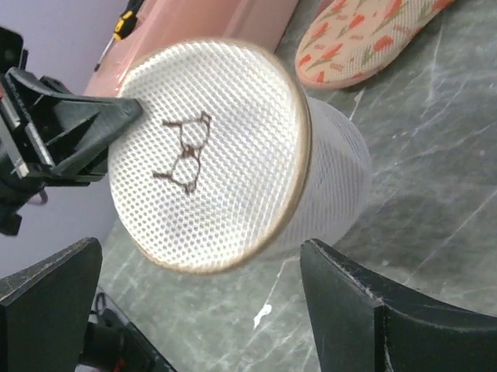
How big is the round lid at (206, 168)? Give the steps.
Real size ≈ 15.6 cm
Edge pixels: (189, 272), (228, 41)
Apparent size = √((228 - 189)² + (272 - 41)²) = 234 px
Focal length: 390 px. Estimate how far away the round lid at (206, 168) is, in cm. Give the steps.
Depth = focal length × real size / apparent size = 390 × 15.6 / 234 = 26.0 cm
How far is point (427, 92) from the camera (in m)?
0.421
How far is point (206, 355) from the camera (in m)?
0.487
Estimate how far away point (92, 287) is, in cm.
13.6
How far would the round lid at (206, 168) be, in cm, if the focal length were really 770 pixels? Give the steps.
Depth = focal length × real size / apparent size = 770 × 15.6 / 234 = 51.3 cm
